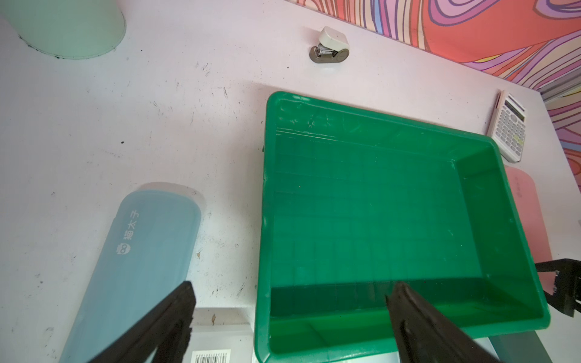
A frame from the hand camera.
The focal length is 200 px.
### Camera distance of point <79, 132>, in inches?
Approx. 8.6 inches.

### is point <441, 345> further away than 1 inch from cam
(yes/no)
Yes.

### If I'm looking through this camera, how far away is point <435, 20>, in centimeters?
Approx. 42.7 centimeters.

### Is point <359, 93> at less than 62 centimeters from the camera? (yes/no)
Yes.

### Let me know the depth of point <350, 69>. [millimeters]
Approx. 369 millimeters.

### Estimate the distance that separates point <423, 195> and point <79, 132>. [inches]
Approx. 18.0 inches.

